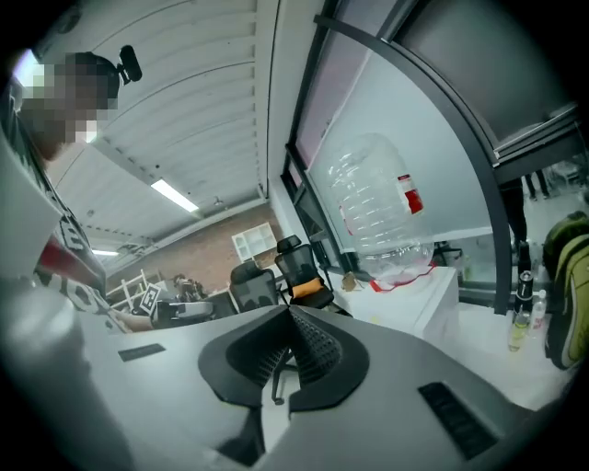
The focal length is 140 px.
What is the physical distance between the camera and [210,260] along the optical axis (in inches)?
132.07

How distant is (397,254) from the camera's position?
0.333 m

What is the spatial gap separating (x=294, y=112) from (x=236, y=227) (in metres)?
2.988

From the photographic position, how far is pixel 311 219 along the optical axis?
265.4 centimetres

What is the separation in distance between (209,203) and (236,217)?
0.816m

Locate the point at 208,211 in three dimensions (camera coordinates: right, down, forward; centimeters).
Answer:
(-229.5, -69.2, 346.4)

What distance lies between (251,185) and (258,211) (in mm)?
758

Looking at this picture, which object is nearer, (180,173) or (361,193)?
(361,193)

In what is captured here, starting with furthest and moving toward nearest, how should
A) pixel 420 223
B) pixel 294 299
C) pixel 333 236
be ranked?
pixel 333 236 → pixel 294 299 → pixel 420 223

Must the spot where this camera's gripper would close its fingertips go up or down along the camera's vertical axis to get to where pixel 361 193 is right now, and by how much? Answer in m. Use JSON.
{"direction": "up", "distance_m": 0.164}

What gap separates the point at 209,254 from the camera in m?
3.381

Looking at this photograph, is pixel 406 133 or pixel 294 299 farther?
pixel 294 299

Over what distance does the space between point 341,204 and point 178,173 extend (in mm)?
2580

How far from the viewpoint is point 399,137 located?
608mm

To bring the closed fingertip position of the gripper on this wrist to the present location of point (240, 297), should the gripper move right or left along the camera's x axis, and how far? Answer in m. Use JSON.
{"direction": "left", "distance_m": 0.506}

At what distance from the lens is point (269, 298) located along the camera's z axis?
122.4cm

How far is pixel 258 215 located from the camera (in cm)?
376.2

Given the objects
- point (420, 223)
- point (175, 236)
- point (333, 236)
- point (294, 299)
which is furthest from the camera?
point (175, 236)

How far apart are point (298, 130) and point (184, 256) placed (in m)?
3.976

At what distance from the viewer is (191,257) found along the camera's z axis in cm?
328.4

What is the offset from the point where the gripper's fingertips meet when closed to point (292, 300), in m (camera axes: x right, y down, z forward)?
(0.007, 0.716, 1.480)

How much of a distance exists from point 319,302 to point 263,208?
3101mm

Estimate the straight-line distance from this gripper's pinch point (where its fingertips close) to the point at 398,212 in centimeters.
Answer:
35.1

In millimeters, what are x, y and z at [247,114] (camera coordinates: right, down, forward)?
(-590, -1598, 1437)

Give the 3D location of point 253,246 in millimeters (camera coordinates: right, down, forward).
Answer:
(-983, 249, 3468)

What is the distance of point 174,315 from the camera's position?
208 mm

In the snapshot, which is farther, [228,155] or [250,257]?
[250,257]
